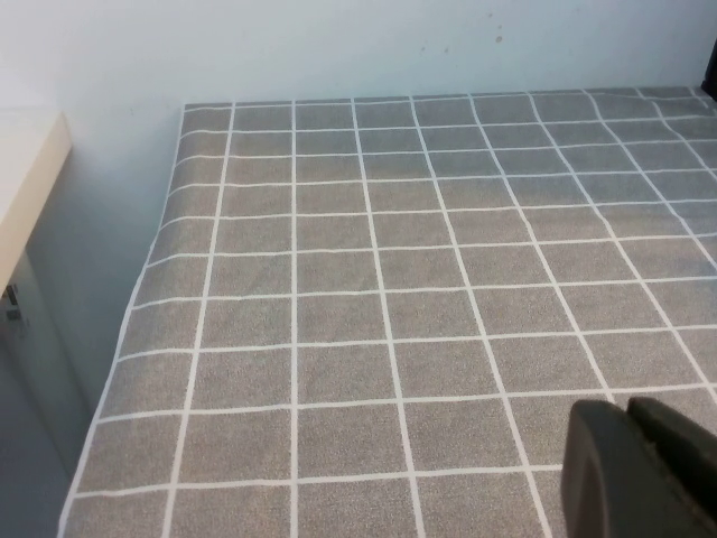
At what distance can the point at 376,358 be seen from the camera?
0.354 m

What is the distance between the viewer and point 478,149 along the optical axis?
53.2 centimetres

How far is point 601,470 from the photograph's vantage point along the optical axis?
0.289 ft

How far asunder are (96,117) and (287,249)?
264 mm

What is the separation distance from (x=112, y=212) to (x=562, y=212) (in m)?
0.415

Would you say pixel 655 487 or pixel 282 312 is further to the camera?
pixel 282 312

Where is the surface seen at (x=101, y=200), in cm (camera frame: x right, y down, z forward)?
(-23.6, -7.3, 63.6)

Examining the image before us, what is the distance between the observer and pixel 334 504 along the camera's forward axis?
0.287 meters

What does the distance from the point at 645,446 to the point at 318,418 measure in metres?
0.241

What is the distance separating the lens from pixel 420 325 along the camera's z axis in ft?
1.222

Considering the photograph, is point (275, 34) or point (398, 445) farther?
point (275, 34)

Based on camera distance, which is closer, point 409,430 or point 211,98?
point 409,430

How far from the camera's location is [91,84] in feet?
1.855

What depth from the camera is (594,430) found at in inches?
3.86

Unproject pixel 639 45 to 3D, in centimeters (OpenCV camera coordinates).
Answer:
(24.8, -20.3, 59.5)

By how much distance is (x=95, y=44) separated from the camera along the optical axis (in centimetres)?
54.5

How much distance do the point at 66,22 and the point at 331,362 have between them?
1.211 ft

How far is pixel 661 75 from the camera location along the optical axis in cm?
61.6

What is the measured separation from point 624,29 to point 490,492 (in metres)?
0.458

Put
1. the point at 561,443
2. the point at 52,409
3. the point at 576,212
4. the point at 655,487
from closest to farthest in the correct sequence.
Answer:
the point at 655,487, the point at 561,443, the point at 576,212, the point at 52,409

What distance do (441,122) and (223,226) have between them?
0.726 feet

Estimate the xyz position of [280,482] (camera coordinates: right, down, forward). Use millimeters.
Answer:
(-32, 89, 295)

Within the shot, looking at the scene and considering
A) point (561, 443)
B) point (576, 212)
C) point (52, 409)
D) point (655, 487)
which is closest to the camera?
point (655, 487)
